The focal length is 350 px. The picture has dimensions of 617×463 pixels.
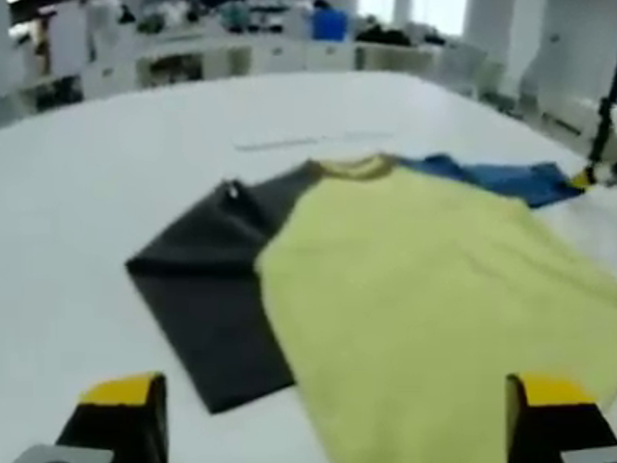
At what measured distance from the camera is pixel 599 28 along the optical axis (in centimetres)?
268.0

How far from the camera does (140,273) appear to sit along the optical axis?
0.29 meters

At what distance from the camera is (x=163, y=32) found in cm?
459.6

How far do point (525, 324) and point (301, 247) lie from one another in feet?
0.70

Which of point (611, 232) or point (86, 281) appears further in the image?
point (611, 232)

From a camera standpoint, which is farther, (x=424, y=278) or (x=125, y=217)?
(x=125, y=217)

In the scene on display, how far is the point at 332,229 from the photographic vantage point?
35.0 centimetres

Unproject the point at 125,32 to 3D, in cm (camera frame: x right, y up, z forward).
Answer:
(-118.5, 125.2, 172.6)

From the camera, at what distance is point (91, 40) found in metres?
1.66

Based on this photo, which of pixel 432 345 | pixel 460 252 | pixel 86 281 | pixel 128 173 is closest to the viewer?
pixel 432 345

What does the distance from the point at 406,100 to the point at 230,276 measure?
0.74 meters

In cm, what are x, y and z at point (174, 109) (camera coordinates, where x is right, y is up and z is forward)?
(-31.0, 27.8, 72.6)

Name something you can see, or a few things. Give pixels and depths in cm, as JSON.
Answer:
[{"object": "shirt", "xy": [435, 322], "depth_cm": 25.3}]

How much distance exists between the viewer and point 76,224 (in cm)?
35.2

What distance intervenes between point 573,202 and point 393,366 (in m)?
0.44

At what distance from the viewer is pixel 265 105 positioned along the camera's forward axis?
2.418ft

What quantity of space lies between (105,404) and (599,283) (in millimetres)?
426

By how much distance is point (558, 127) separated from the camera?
11.921 ft
